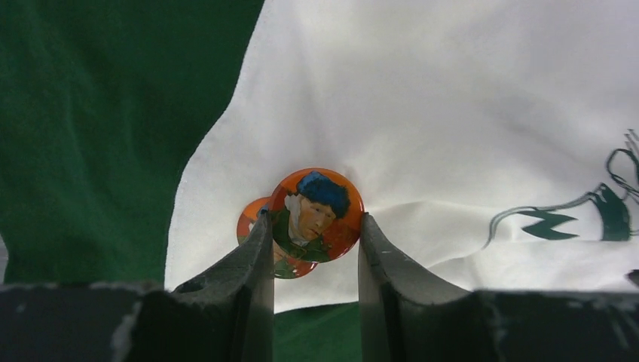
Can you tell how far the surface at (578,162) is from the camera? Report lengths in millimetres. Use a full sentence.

The surface at (578,162) appears at a camera distance of 189 millimetres.

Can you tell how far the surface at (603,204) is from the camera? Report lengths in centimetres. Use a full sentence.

From where the picture was taken, the surface at (603,204) is about 17.0 centimetres away.

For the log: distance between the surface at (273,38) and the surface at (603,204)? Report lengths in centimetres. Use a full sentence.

The surface at (273,38) and the surface at (603,204) sit about 19.3 centimetres from each other.

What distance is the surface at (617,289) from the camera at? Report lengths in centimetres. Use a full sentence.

The surface at (617,289) lies at roughly 21.6 centimetres from the camera.

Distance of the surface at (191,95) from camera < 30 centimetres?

Yes.

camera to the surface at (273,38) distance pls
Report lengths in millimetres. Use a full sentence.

The camera is separated from the surface at (273,38) by 168 millimetres.

